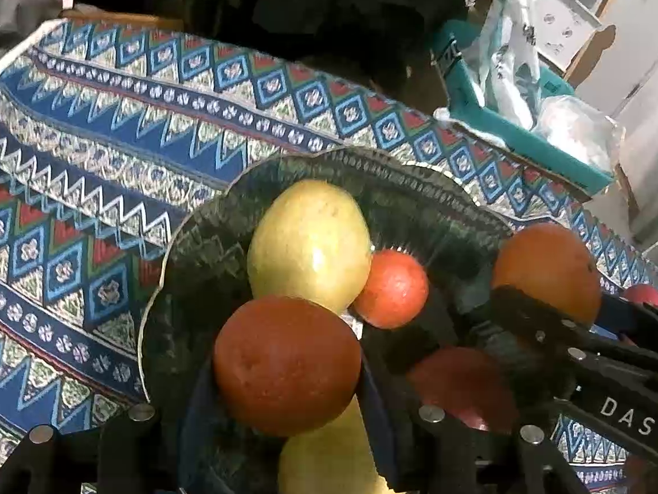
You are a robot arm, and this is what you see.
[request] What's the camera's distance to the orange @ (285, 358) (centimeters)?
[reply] 9.5
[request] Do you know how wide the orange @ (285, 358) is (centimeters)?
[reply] 4.4
